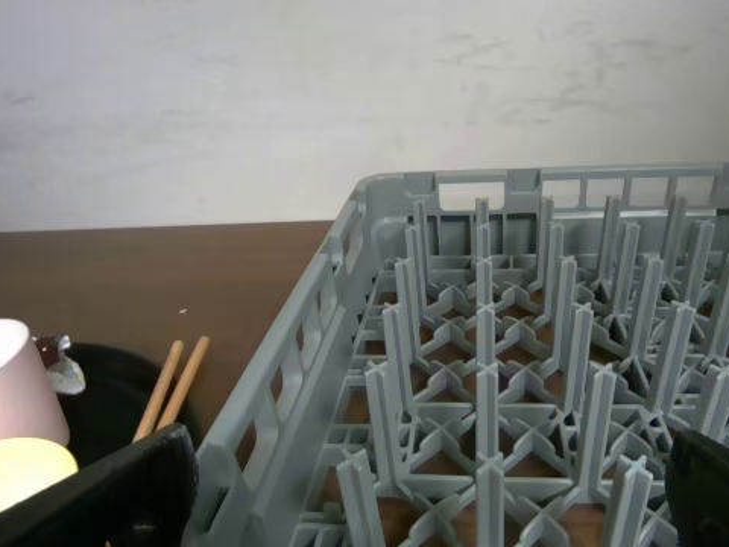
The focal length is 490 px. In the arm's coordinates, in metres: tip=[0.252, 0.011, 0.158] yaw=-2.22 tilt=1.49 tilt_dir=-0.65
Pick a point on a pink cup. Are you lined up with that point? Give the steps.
Pink cup: at (2, 401)
Where the gripper would land if lowered straight down: below the picture
Gap right in the picture ≈ -0.242 m
Gap up in the picture ≈ 0.134 m
Picture right, in the arm's axes = (cos(yaw), sin(yaw)) = (cos(-2.22), sin(-2.22)) = (-0.605, -0.797)
Picture up, in the arm's axes = (-sin(yaw), cos(yaw)) = (0.797, -0.605)
Move = gap right × picture right + gap up × picture up = -0.242 × (-0.605, -0.797) + 0.134 × (0.797, -0.605) = (0.253, 0.112) m
New position = tip + move = (0.252, 0.011) + (0.253, 0.112) = (0.505, 0.123) m
Length of the move = √(0.253² + 0.112²) = 0.277 m
Lined up (within 0.02 m)? 0.277 ≥ 0.02, so no
